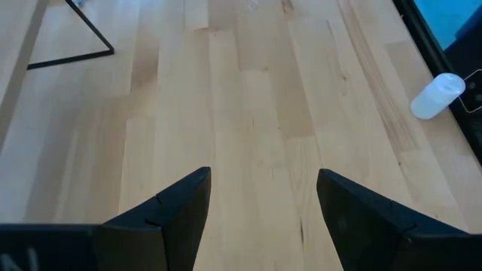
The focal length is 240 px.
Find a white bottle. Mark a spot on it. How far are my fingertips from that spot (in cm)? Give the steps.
Where the fingertips would meet: pixel (265, 180), depth ≈ 11.0 cm
White bottle: pixel (446, 87), depth ≈ 28.2 cm
Ahead = object depth − fingertip depth = 28.2 − 11.0 = 17.2 cm
Right of the fingertips ≈ 22.8 cm
Down from the fingertips ≈ -7.8 cm
Total distance = √(ahead² + right² + down²) = √(17.2² + 22.8² + (-7.8)²) = 29.6 cm
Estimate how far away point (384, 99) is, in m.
0.35
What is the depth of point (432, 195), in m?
0.29
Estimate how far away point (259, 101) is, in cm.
37.3
